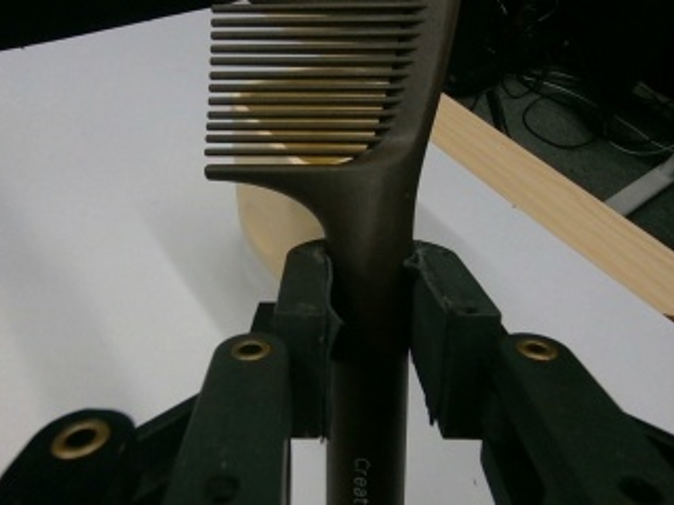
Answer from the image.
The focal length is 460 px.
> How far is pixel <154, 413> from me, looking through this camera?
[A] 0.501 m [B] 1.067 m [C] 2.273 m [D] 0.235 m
D
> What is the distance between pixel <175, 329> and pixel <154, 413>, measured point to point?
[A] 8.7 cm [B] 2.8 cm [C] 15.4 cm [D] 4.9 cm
D
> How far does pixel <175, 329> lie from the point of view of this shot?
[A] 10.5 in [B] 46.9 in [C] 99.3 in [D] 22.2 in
A
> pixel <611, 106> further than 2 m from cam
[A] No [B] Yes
A
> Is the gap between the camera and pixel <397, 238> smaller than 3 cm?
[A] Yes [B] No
B
